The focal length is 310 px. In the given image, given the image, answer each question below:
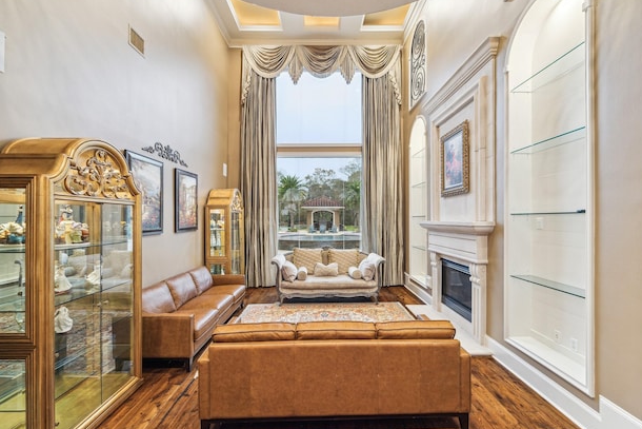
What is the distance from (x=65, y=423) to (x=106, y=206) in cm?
144

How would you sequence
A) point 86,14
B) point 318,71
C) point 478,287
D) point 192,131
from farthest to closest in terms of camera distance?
point 318,71 → point 192,131 → point 478,287 → point 86,14

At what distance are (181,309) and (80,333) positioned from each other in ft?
4.72

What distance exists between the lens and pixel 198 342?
310cm

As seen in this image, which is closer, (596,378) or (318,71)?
(596,378)

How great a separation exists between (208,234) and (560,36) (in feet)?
16.5

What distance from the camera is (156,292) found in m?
3.32

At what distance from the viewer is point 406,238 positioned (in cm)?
640

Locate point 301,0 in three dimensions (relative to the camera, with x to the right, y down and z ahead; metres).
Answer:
(-0.11, -1.25, 1.82)

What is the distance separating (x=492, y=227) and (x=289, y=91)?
16.7 feet

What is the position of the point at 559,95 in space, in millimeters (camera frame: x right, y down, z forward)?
(1983, -989, 2611)

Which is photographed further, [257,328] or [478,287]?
[478,287]

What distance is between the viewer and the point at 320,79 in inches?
265

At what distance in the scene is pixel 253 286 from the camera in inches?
250

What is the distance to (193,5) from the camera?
4.67m

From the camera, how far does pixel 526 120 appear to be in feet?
9.56

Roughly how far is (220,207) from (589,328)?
482 cm

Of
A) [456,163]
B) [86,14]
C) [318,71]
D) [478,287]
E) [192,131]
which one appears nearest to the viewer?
[86,14]

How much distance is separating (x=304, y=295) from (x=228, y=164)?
10.6 ft

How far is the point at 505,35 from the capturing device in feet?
9.63

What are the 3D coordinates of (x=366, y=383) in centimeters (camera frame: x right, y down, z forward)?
(29, 107, 201)

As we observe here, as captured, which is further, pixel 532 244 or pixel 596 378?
pixel 532 244

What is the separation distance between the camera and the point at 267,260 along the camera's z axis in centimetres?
642
